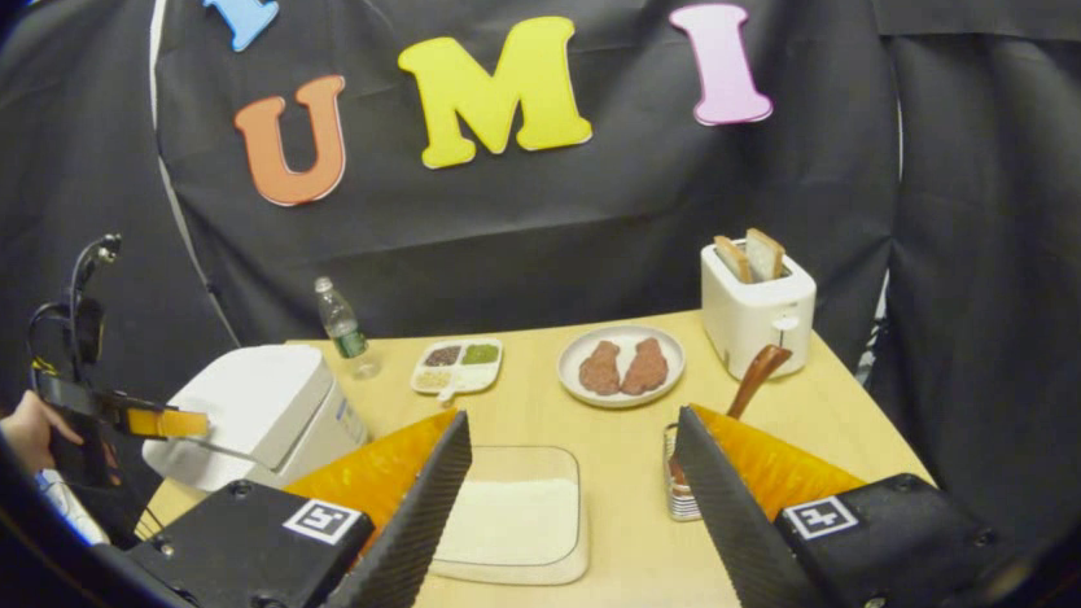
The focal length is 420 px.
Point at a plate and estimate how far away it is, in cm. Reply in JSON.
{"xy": [625, 335], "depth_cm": 71.6}
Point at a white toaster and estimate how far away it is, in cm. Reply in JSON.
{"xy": [757, 315], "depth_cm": 49.6}
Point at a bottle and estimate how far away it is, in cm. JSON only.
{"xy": [336, 313], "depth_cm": 63.7}
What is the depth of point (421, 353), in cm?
77.4
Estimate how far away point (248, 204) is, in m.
0.76
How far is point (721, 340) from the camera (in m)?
0.59
